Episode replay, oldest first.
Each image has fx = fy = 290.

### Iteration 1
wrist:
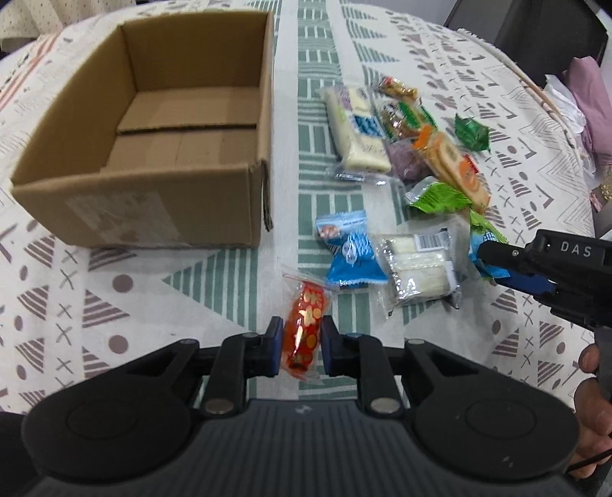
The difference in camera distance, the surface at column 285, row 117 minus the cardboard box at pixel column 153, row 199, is 136 mm.

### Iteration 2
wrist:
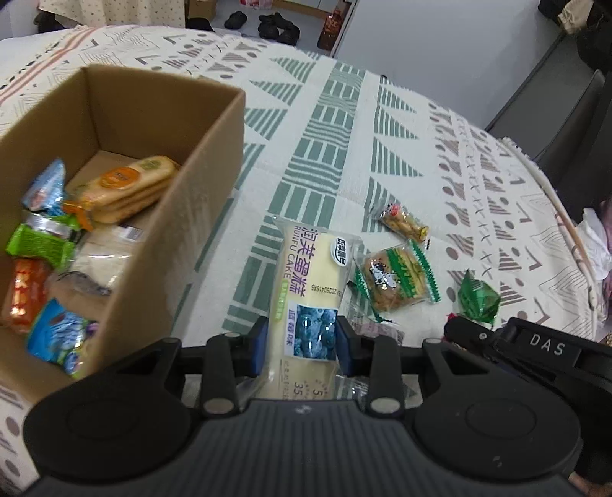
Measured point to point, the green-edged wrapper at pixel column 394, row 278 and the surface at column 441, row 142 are 283 mm apart.
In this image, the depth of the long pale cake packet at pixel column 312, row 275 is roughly 150 mm.
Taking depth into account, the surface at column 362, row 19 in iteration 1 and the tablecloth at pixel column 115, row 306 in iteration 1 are 565 mm apart.

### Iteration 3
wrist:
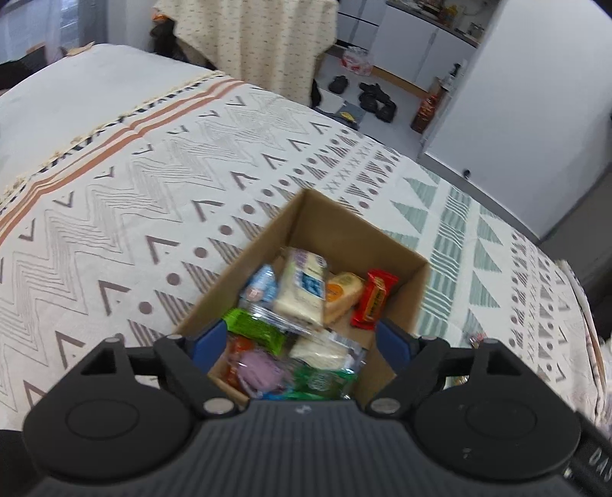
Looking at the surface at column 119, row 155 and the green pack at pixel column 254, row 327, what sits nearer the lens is the green pack at pixel column 254, row 327.
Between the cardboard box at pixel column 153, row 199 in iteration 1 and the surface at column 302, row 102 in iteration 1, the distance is 213 mm.

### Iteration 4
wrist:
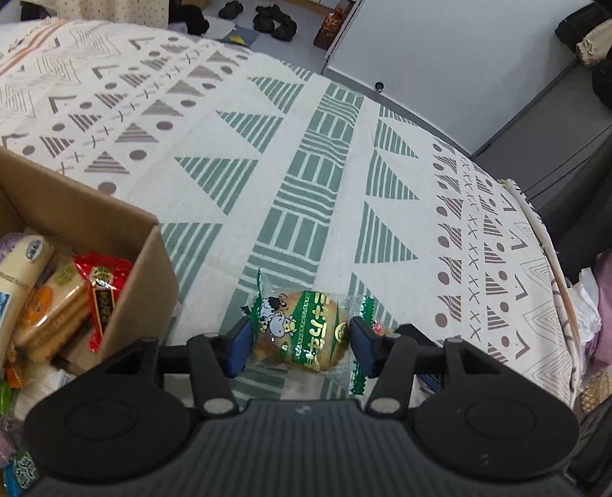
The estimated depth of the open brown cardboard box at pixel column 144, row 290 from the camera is 99 mm.
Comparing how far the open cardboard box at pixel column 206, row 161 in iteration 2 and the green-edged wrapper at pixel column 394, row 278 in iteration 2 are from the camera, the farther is the green-edged wrapper.

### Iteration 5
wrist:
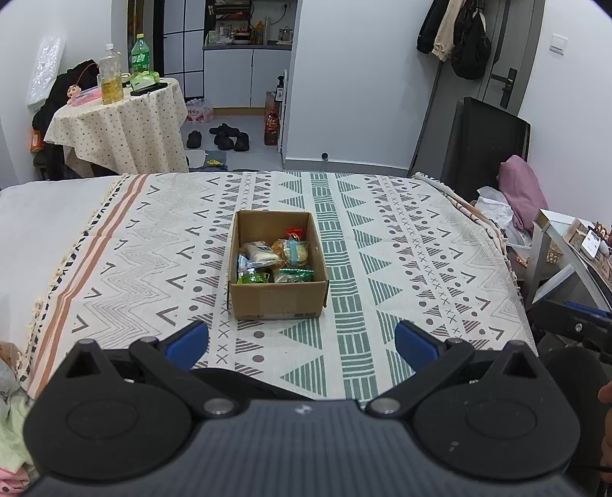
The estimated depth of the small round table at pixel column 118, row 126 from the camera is 765 mm.
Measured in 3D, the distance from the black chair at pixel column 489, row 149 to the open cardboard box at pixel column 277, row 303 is 968 mm.
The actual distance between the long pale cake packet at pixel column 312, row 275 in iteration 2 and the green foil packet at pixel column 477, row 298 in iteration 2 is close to 174 mm.
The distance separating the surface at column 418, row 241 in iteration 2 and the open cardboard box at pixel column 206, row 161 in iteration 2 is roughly 208 mm.
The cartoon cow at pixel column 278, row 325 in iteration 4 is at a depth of 137 mm.
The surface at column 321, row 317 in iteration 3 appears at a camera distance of 237 mm.
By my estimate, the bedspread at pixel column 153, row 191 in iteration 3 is 362 mm from the camera.
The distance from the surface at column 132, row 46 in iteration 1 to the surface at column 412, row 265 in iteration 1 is 331 mm.
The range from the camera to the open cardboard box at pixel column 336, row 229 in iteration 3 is 299 mm.
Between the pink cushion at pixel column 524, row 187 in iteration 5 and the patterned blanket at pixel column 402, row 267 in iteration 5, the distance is 669 mm.
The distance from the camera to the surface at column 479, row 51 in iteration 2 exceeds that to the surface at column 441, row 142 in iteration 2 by 536 mm.
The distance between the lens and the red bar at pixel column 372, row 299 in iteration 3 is 292 mm.
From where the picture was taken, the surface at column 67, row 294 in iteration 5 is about 457 mm away.
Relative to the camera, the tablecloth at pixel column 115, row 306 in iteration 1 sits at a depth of 180 mm.
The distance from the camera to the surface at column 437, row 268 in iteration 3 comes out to 402 mm.
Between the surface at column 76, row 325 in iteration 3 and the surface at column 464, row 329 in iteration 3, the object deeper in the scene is the surface at column 464, row 329 in iteration 3.
